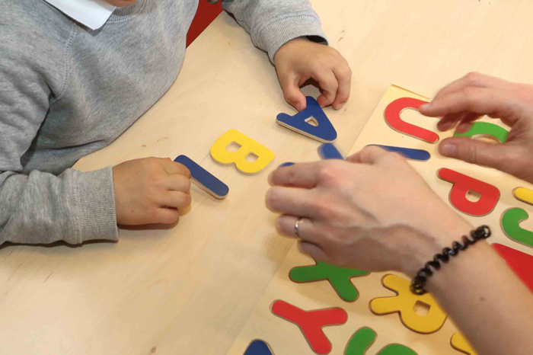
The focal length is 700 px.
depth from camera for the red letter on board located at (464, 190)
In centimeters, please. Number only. 56.5
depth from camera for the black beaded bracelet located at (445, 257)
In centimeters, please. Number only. 43.4
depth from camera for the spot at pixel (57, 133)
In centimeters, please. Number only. 58.9
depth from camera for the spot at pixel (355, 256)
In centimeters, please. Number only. 45.7
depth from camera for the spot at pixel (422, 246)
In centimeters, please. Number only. 44.0
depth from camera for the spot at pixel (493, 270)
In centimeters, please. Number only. 43.4
